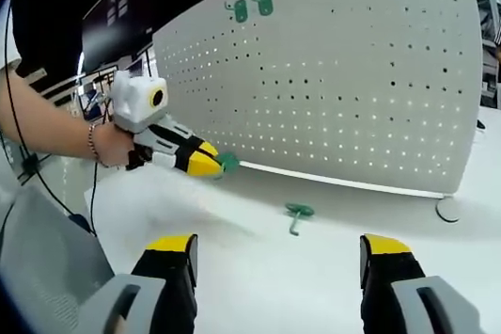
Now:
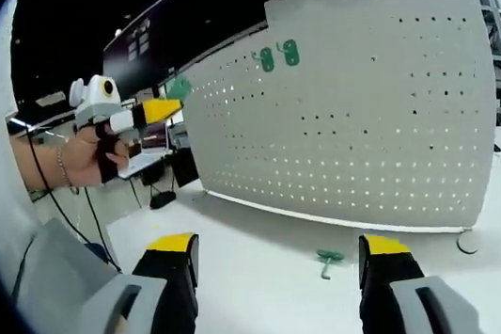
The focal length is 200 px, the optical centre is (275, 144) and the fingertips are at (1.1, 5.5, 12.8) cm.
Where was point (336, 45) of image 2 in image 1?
out of view
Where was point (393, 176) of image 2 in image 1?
[368, 130]
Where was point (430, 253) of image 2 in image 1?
[407, 216]
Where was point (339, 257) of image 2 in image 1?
[310, 212]
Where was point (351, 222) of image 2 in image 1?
[322, 177]
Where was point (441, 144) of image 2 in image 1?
[421, 101]
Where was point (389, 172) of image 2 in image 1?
[364, 126]
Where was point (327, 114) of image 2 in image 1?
[300, 63]
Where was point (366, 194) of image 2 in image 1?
[339, 147]
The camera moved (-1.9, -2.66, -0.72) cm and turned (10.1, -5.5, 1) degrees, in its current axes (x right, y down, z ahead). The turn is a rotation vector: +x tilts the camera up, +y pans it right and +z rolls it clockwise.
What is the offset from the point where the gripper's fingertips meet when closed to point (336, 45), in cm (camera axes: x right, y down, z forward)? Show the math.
Match in image 1: out of view, so can't triangulate
Estimated depth ≈ 26.1 cm
Right of the camera ≈ 9.1 cm
Down from the camera ≈ -14.6 cm
Offset = (right, down, depth) - fingertips = (9.1, -14.6, 26.1) - (1.1, 5.5, 12.8) = (8.0, -20.1, 13.3) cm
Between the fingers? no
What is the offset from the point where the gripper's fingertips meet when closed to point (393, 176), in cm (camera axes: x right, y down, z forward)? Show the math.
Match in image 1: (368, 130)
Lens distortion: too large to triangulate
Estimated depth ≈ 26.9 cm
Right of the camera ≈ 18.3 cm
Down from the camera ≈ 5.0 cm
Offset = (right, down, depth) - fingertips = (18.3, 5.0, 26.9) - (1.1, 5.5, 12.8) = (17.2, -0.5, 14.1) cm
Between the fingers? no
